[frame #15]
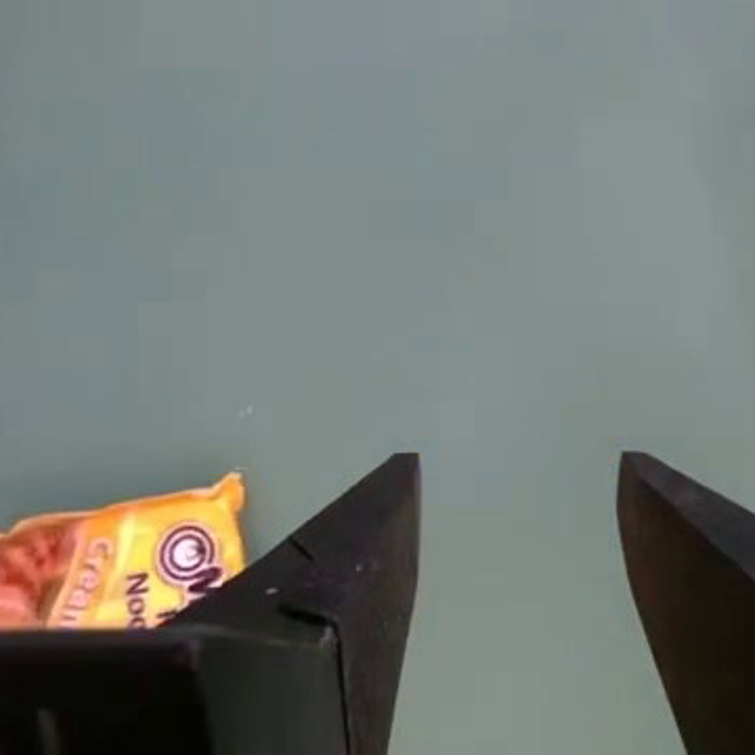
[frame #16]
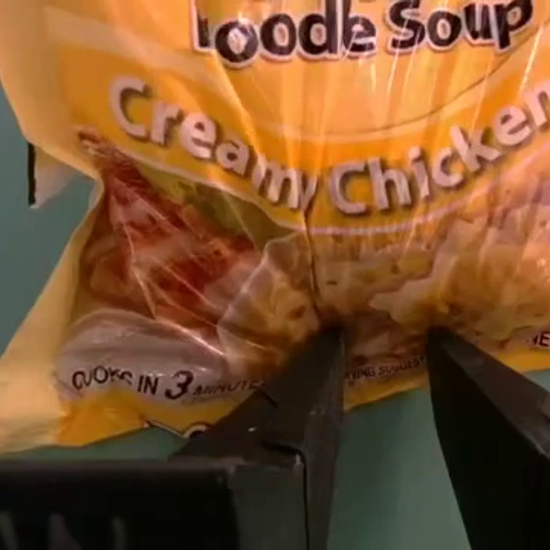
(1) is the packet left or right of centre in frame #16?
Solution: right
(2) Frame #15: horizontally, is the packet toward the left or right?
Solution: left
